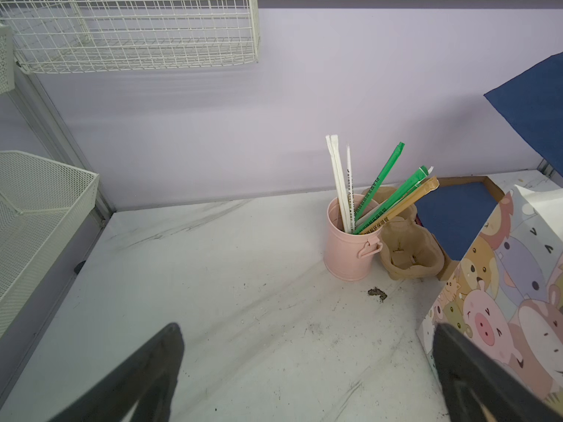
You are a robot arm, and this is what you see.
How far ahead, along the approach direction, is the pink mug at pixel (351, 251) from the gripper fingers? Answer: Close to 26.0 centimeters.
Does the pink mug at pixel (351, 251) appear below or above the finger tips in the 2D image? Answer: The pink mug at pixel (351, 251) appears above the finger tips in the 2D image.
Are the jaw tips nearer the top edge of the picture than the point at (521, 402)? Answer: Yes.
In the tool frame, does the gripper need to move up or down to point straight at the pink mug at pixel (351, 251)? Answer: For pointing at the pink mug at pixel (351, 251), the required vertical shift in the gripper frame is down.
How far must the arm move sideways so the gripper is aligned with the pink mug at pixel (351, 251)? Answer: 6.9 centimeters to the right to line up with the pink mug at pixel (351, 251).
